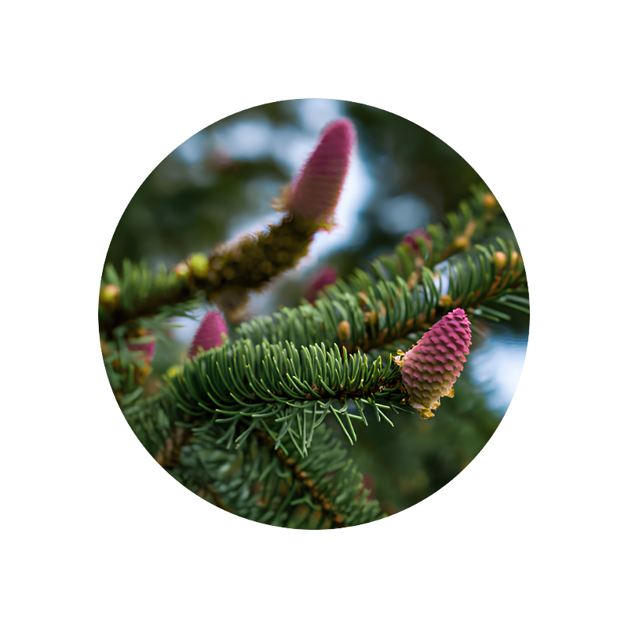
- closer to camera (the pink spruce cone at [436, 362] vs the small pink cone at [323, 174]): pink spruce cone
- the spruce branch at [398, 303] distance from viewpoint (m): 0.311
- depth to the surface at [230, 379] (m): 0.287
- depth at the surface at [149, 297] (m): 0.304
